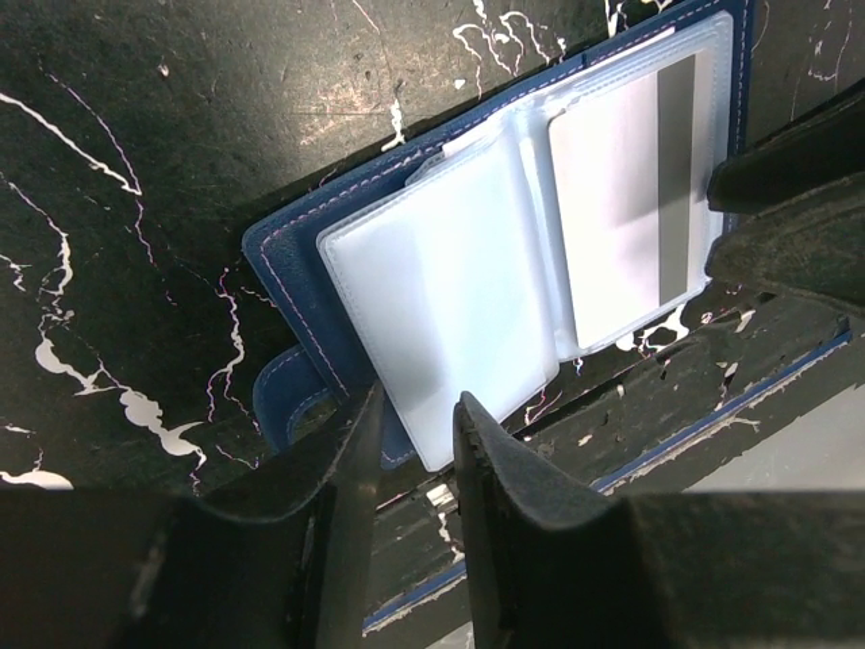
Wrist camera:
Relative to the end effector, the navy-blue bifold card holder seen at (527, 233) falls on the right.
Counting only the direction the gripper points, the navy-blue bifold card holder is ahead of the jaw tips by 3.9 centimeters.
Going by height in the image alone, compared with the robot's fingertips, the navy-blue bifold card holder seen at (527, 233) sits higher.
